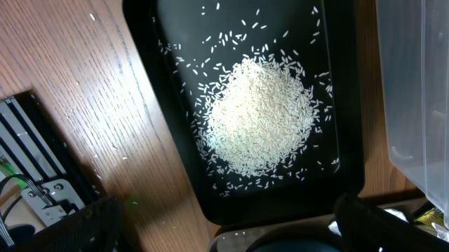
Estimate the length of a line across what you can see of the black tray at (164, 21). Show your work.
Real size ≈ 20.0 cm
Edges: (163, 113), (359, 103)
Size in the image = √((359 − 163)² + (113 − 103)²) = 196 px
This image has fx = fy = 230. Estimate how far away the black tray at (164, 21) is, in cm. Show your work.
Depth = focal length × real size / size in the image = 230 × 20.0 / 196 = 23.5 cm
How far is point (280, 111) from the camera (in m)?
0.260
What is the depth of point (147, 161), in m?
0.295
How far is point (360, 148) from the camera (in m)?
0.241
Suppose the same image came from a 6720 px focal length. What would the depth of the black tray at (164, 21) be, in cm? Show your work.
Depth = focal length × real size / size in the image = 6720 × 20.0 / 196 = 685.7 cm
